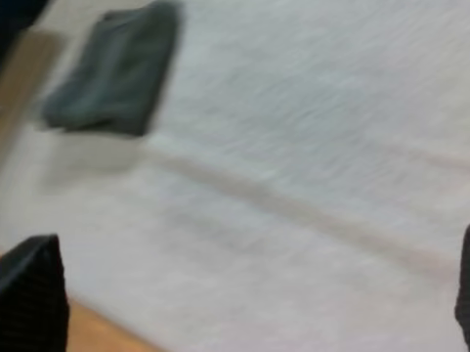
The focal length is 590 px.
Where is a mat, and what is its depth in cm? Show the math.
Location: (114, 67)
Opposite edges: (91, 133), (131, 8)
Apparent span = sqrt((131 - 91)^2 + (133 - 8)^2) = 131 px
Physical span ≈ 15.3 cm
Distance = focal length * physical span / apparent span = 590 * 15.3 / 131 = 68.9 cm
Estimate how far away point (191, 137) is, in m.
0.58
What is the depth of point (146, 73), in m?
0.63
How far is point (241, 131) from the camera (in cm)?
55.0
